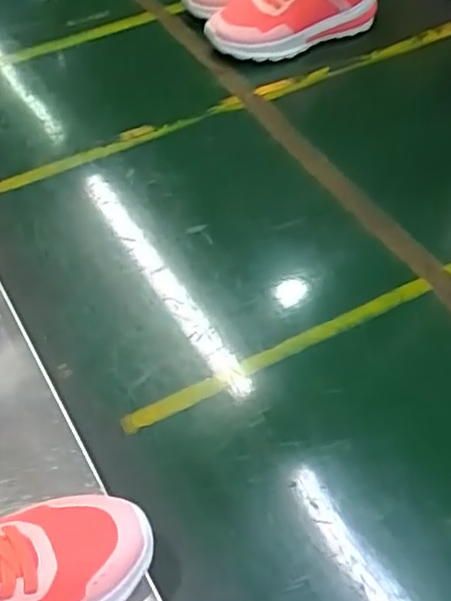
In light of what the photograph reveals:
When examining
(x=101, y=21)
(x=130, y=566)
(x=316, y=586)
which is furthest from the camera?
(x=101, y=21)

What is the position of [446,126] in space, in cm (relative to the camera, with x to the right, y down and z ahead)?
(34.1, -26.7, 101.2)

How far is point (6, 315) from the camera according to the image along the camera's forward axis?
1.951 ft

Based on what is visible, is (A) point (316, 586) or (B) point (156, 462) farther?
(B) point (156, 462)

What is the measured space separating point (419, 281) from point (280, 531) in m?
0.292

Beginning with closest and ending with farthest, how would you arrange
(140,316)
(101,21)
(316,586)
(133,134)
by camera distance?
(316,586), (140,316), (133,134), (101,21)

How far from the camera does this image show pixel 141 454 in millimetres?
518

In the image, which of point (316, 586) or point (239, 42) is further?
point (239, 42)

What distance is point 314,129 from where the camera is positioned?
101.6 centimetres

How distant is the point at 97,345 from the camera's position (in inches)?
23.02

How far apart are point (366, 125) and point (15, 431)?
0.747 metres

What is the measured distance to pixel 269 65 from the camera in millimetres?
857

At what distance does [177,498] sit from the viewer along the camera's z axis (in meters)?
0.497

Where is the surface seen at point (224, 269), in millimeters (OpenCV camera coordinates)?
(-2, -31, 637)

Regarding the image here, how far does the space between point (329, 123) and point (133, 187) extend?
42.1cm

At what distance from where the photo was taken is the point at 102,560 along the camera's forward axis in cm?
39.6

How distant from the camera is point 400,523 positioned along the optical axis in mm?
491

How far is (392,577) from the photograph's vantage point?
0.465 meters

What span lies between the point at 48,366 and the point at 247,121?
406 millimetres

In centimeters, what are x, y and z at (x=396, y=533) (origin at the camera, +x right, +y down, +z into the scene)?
(13.0, 17.8, 48.6)

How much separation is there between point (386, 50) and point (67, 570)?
2.524 ft

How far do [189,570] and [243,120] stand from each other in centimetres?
53.9

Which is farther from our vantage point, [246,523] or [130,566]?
[246,523]
